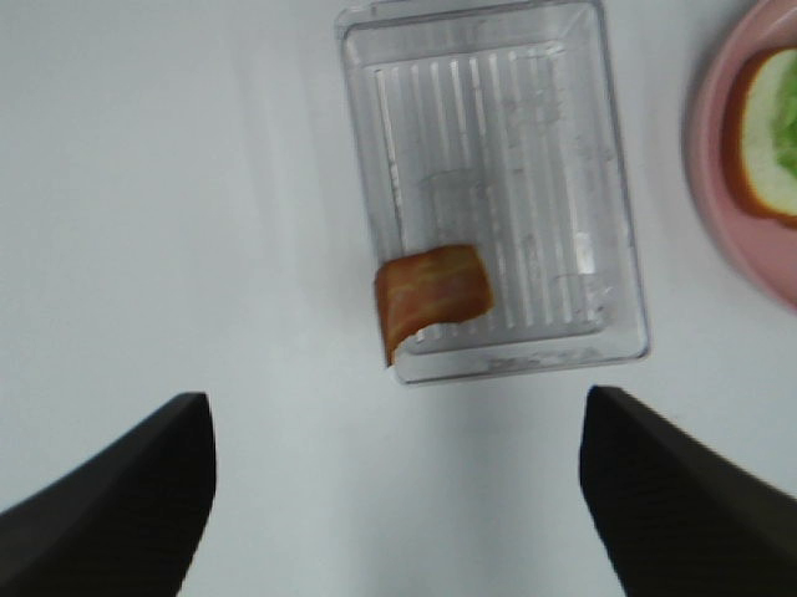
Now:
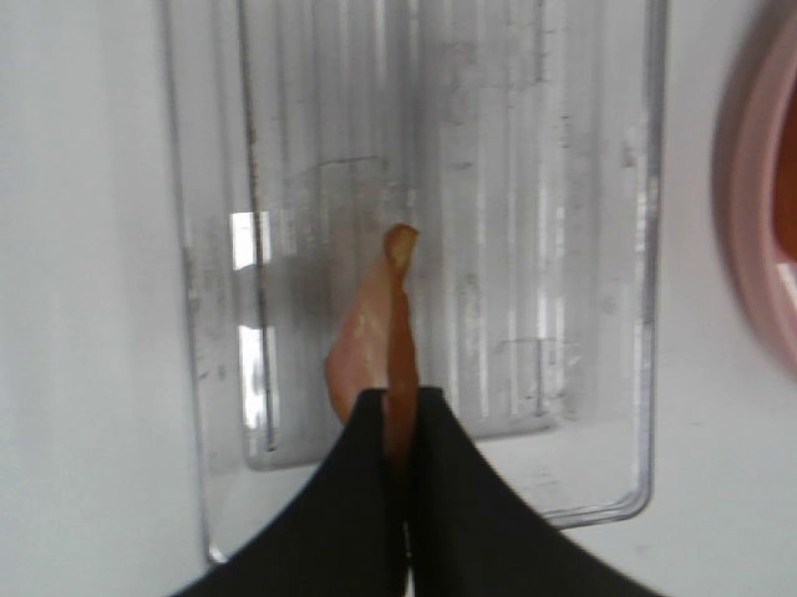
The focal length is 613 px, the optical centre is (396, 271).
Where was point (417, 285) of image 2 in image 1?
[497, 243]
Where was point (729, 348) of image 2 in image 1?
[712, 272]
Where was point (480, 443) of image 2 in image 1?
[548, 339]
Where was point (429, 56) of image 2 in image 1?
[490, 109]
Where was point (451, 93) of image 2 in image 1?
[506, 128]
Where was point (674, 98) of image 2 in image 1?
[648, 115]
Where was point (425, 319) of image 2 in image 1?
[503, 264]
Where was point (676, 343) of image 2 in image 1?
[674, 271]
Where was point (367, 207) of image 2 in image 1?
[462, 199]
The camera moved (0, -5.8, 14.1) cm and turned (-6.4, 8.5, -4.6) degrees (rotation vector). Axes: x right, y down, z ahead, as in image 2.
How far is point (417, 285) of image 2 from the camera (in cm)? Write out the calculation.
Same point in image 1: (497, 243)
Lens distortion: small
Corrected for the turn = (497, 243) rotated by (6.4, -8.5, 4.6) degrees = (410, 179)
Disparity in y = 179 − 285 = -106 px
Pixels from centre = 179 − 271 = -92 px
Depth = (focal length × move down − pixels from centre × move ahead) / disparity = (613 × (-5.8) − (-92) × 14.1) / (-106) = (-3555.4 − (-1297.2)) / (-106) = -2258.2 / (-106) = 21.3 cm
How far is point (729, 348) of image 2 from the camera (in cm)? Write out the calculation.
Same point in image 1: (712, 272)
Lens distortion: small
Corrected for the turn = (712, 272) rotated by (6.4, -8.5, 4.6) degrees = (607, 226)
Disparity in x = 607 − 729 = -122 px
Pixels from centre = 607 − 396 = 211 px
Depth = (focal length × move right − pixels from centre × move ahead) / disparity = (613 × 0 − 211 × 14.1) / (-122) = (0 − 2975.1) / (-122) = -2975.1 / (-122) = 24.4 cm
